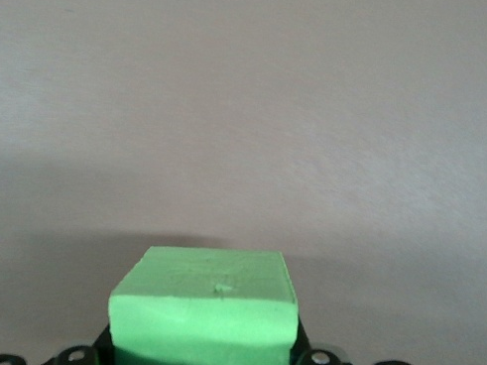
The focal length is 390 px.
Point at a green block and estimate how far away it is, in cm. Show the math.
Location: (204, 319)
Opposite edges: (111, 334), (296, 334)
Apparent size = 296 - 111 = 185 px
Actual size ≈ 5.7 cm
Depth = focal length * actual size / apparent size = 390 * 5.7 / 185 = 12.0 cm
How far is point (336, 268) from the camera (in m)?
0.234
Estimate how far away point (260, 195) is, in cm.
22.9
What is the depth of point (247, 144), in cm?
22.8
